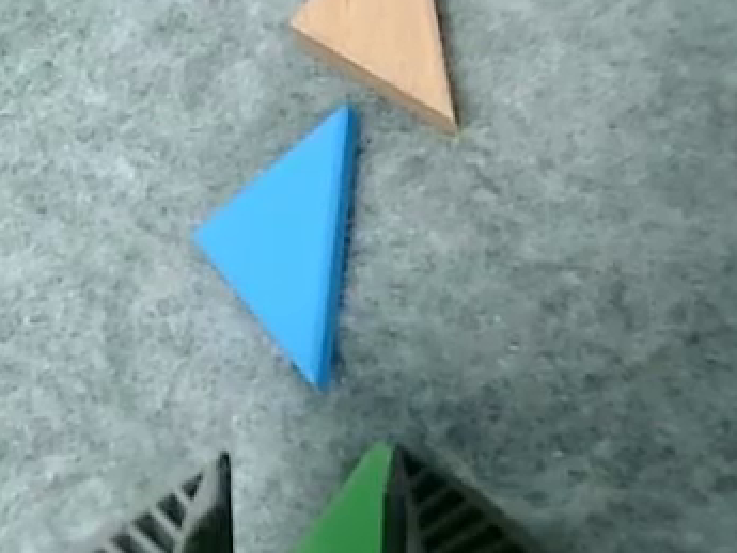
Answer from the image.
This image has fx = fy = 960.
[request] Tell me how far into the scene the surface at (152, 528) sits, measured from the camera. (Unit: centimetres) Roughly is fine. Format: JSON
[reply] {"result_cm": 11}
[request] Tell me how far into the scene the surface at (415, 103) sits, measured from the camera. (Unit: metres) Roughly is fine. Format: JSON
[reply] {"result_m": 0.14}
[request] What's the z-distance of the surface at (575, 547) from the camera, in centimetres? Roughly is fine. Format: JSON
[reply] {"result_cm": 13}
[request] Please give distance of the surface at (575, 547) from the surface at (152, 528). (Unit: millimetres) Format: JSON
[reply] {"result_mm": 55}
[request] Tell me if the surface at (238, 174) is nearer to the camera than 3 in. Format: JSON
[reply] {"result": false}
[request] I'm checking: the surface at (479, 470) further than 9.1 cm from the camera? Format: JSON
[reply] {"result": true}
